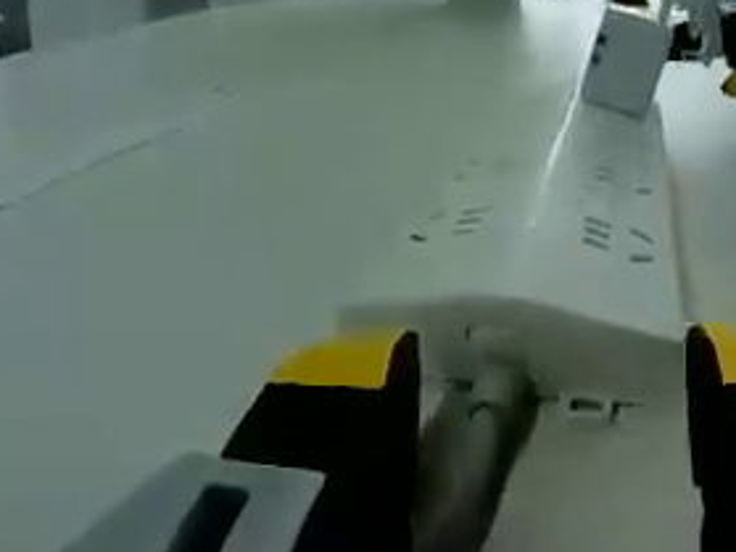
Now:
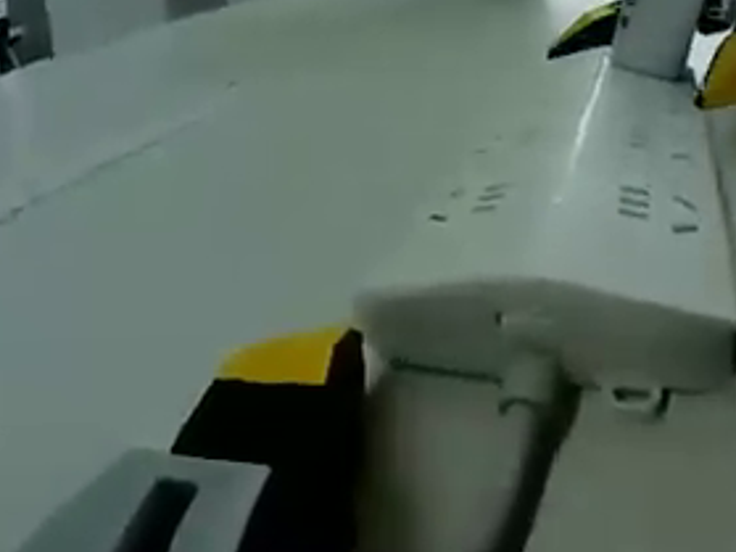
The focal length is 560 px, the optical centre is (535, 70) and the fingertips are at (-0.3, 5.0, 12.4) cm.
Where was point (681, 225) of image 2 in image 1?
[638, 256]
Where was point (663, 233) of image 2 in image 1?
[622, 262]
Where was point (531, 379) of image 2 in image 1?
[496, 387]
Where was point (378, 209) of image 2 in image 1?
[359, 226]
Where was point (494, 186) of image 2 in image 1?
[471, 210]
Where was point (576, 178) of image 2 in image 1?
[546, 206]
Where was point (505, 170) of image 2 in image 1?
[481, 195]
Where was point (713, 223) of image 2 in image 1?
[667, 255]
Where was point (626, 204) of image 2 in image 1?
[590, 234]
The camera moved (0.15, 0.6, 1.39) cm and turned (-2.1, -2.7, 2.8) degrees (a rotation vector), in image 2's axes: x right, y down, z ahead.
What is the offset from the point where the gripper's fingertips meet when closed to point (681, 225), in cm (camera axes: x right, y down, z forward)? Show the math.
In image 1: (638, 256)
Lens distortion: small
Without the rotation = (638, 256) rotated by (2.1, 2.7, -2.8) degrees = (673, 229)
Shift in x = 673 - 681 = -8 px, too small to triangulate
Depth by eye ≈ 13.5 cm
Right of the camera ≈ 3.7 cm
Down from the camera ≈ 3.9 cm
Offset = (right, down, depth) - fingertips = (3.7, 3.9, 13.5) - (-0.3, 5.0, 12.4) = (4.0, -1.1, 1.1) cm
Between the fingers? maybe
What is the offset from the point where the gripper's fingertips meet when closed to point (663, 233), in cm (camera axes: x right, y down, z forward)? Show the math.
In image 1: (622, 262)
Lens distortion: small
Without the rotation = (622, 262) rotated by (2.1, 2.7, -2.8) degrees = (657, 236)
Shift in x = 657 - 663 = -6 px, too small to triangulate
Depth by eye ≈ 13.0 cm
Right of the camera ≈ 3.1 cm
Down from the camera ≈ 4.0 cm
Offset = (right, down, depth) - fingertips = (3.1, 4.0, 13.0) - (-0.3, 5.0, 12.4) = (3.4, -1.0, 0.6) cm
Between the fingers? maybe
